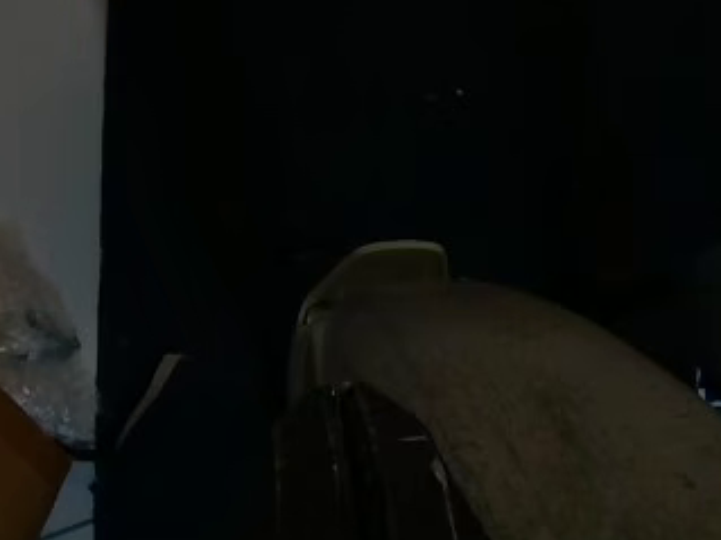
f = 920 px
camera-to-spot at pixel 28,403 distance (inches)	23.0
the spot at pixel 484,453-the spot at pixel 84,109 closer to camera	spot at pixel 484,453
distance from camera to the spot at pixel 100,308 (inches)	24.6
